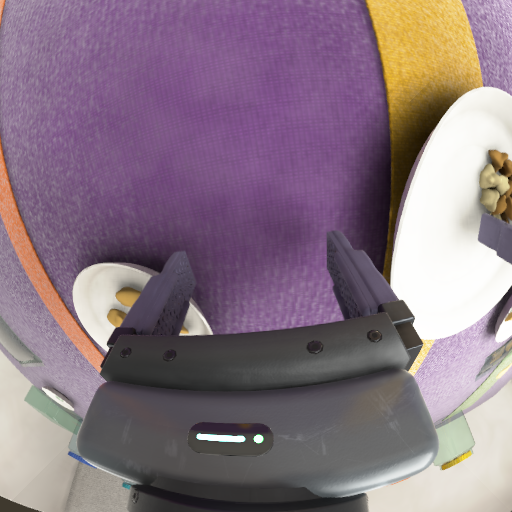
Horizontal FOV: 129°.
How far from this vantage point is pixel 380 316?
61mm

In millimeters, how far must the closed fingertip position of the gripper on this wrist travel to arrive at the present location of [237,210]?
47

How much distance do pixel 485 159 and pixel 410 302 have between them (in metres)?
0.171

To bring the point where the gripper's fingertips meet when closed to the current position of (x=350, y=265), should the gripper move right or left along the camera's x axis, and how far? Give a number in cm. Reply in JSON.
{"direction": "right", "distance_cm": 4.6}

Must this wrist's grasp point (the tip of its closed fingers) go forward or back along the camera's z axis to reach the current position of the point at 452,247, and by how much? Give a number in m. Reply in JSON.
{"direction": "forward", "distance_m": 0.021}

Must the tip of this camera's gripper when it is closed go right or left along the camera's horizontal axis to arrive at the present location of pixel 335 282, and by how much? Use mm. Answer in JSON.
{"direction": "right", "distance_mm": 47}

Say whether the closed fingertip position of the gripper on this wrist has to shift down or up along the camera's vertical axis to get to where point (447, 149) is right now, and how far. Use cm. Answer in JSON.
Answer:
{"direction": "up", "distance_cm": 9.0}

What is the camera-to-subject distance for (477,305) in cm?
18.5

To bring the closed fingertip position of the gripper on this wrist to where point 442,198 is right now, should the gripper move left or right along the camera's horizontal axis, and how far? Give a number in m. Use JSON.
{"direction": "right", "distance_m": 0.166}

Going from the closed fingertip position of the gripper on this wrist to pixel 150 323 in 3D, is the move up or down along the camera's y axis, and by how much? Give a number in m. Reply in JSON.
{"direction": "down", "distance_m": 0.029}

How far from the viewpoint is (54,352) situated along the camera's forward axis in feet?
1.078

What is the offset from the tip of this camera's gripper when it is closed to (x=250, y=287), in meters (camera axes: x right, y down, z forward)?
(-0.006, 0.028, 0.060)

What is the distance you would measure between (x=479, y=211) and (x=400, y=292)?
13.5cm

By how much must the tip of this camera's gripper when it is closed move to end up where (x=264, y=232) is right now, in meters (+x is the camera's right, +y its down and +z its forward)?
(0.006, -0.021, 0.032)

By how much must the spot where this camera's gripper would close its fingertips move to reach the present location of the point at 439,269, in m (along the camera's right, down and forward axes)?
(0.195, 0.012, 0.033)

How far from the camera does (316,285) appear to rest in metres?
0.211

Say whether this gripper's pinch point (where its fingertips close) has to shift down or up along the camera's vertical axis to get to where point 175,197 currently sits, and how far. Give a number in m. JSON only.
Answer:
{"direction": "up", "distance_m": 0.049}

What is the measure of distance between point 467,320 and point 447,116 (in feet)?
0.790

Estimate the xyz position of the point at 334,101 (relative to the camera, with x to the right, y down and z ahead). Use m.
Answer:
(0.057, -0.112, 0.132)

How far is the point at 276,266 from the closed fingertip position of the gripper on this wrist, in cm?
5.2
